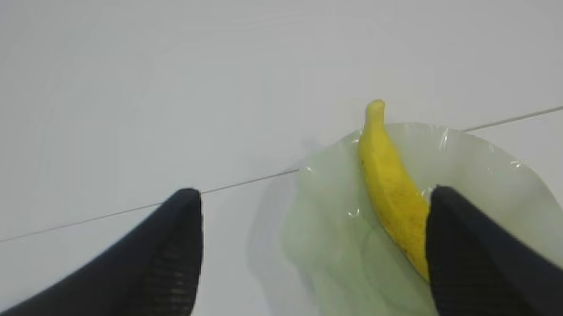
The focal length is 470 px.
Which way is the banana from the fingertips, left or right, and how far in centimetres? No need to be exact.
Right 7 cm

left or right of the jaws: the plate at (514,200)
Right

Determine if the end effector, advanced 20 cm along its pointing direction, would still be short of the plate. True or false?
True

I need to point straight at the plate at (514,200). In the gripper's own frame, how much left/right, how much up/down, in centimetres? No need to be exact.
Right 17 cm and down 15 cm

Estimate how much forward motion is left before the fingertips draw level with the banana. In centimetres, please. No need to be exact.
24 cm

